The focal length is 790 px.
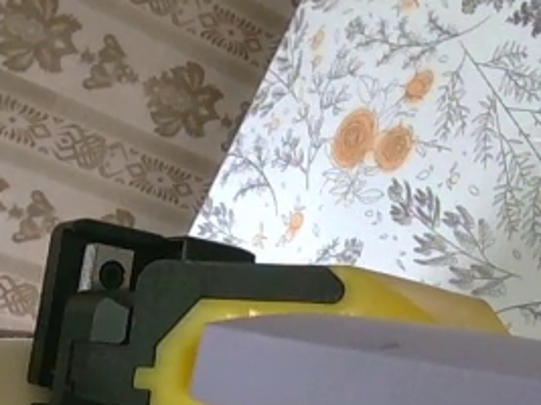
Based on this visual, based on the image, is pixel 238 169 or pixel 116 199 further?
pixel 116 199

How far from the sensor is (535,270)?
0.354 meters

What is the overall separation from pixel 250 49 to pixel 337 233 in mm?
272

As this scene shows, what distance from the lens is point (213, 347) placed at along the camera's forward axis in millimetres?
80

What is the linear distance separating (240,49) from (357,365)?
64.4 centimetres

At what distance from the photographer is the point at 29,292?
0.674 m

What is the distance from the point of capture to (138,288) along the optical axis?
136 mm

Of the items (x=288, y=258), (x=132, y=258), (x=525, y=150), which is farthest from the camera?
(x=288, y=258)

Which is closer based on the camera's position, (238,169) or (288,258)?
(288,258)

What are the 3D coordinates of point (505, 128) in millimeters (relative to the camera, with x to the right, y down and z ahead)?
(118, -37, 397)

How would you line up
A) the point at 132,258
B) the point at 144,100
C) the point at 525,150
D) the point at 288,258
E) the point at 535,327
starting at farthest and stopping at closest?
1. the point at 144,100
2. the point at 288,258
3. the point at 525,150
4. the point at 535,327
5. the point at 132,258

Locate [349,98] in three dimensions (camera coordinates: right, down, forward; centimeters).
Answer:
(5.1, -6.8, 51.6)

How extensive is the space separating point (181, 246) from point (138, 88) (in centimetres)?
51.3

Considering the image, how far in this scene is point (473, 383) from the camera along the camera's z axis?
0.201ft

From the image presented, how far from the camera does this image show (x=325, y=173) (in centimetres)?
50.9

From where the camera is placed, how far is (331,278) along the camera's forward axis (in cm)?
11.9

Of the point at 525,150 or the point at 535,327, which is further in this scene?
the point at 525,150

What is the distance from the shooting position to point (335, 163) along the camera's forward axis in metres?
0.504

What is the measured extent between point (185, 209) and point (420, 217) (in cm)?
33.0

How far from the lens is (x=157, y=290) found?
13.4cm

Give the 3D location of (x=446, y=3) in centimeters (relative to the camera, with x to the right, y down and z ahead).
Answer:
(10.4, -11.8, 46.8)

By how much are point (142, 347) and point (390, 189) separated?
33.4 centimetres
